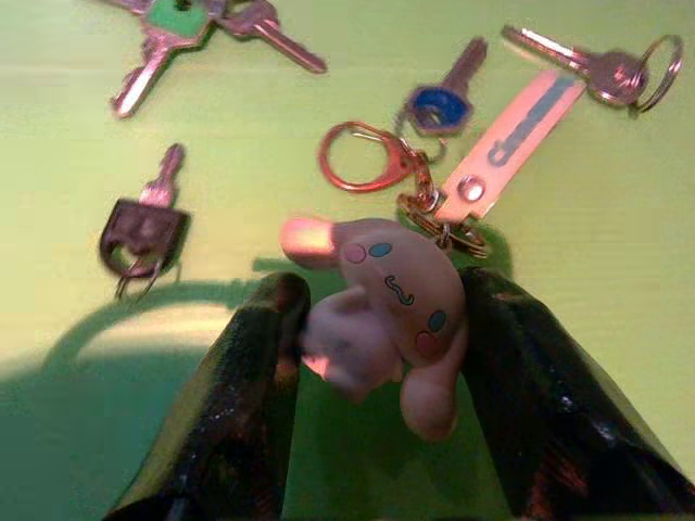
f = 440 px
[request] the depth at point 436,261? Answer in a sentence.
[reply] In this image, the depth of point 436,261 is roughly 3.5 inches.
[request] the depth at the white plush charm seen at 380,310? Answer in a sentence.
[reply] In this image, the depth of the white plush charm seen at 380,310 is roughly 3.4 inches.
[request] the depth at the pink strap seen at 521,129? Answer in a sentence.
[reply] In this image, the depth of the pink strap seen at 521,129 is roughly 5.0 inches.
[request] the depth at the silver key seen at 602,68? Answer in a sentence.
[reply] In this image, the depth of the silver key seen at 602,68 is roughly 5.8 inches.
[request] the depth at the small black key seen at 142,227? Answer in a sentence.
[reply] In this image, the depth of the small black key seen at 142,227 is roughly 4.5 inches.
[request] the depth at the blue key seen at 441,107? Answer in a sentence.
[reply] In this image, the depth of the blue key seen at 441,107 is roughly 5.4 inches.
[request] If you stretched a string from the silver key seen at 602,68 straight to the pink strap seen at 521,129, how long would it be? Answer in a sentence.
[reply] As the crow flies, the silver key seen at 602,68 to the pink strap seen at 521,129 is 1.9 inches.
[request] How far does point 397,281 lie from the point of view of this shot? Answer in a sentence.
[reply] In this image, the depth of point 397,281 is roughly 3.3 inches.
